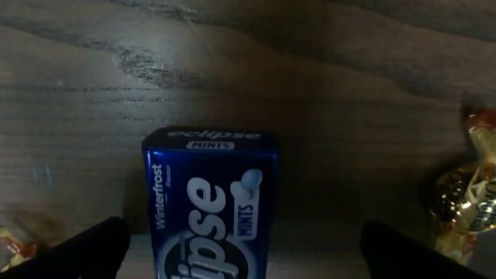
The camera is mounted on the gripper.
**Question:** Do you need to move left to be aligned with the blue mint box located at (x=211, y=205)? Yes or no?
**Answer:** yes

